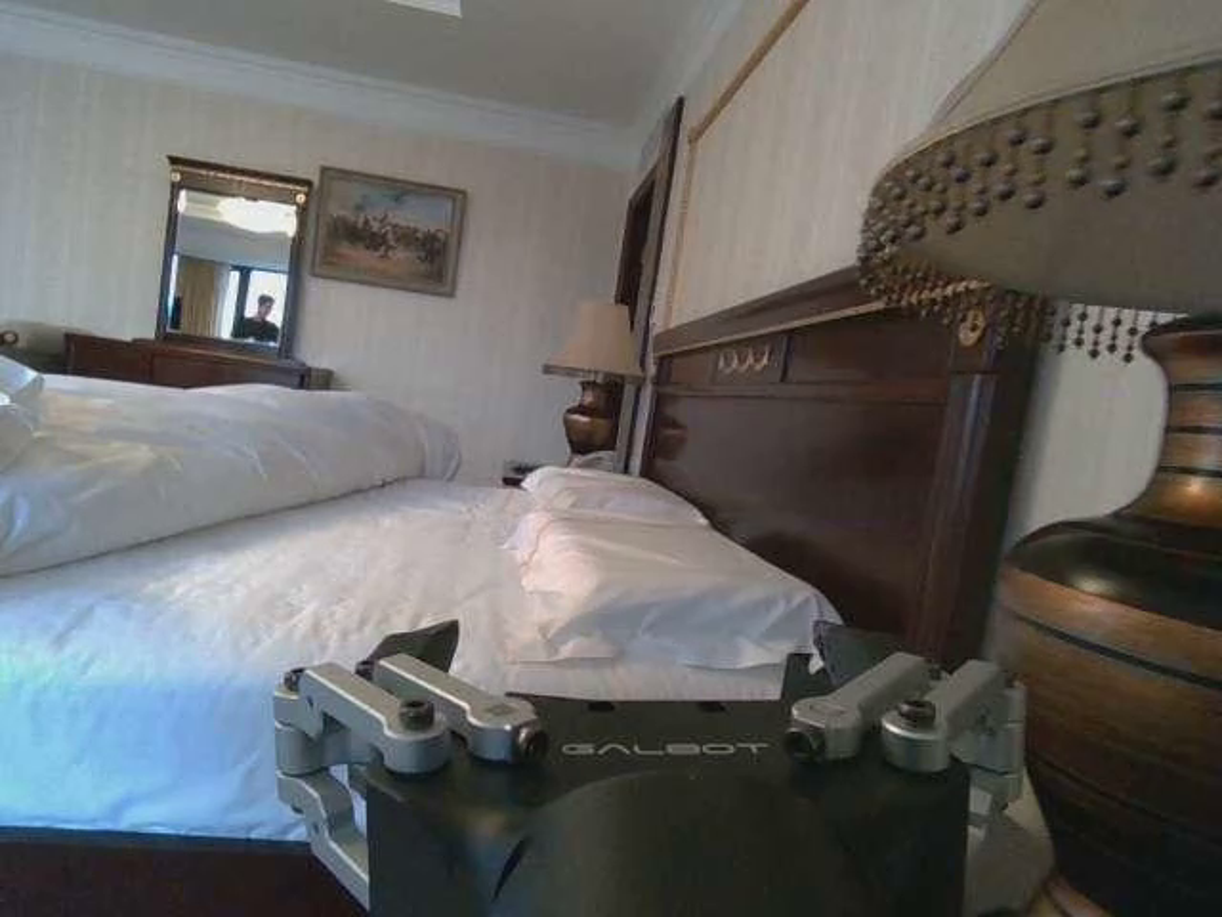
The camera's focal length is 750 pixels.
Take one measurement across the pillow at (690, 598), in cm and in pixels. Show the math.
Real span ≈ 48.8 cm
Edges: (524, 585), (832, 610)
Span in pixels = sqrt((832 - 524)^2 + (610 - 585)^2) = 309 px
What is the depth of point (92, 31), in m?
3.890
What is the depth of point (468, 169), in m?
4.214
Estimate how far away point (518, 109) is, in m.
4.196
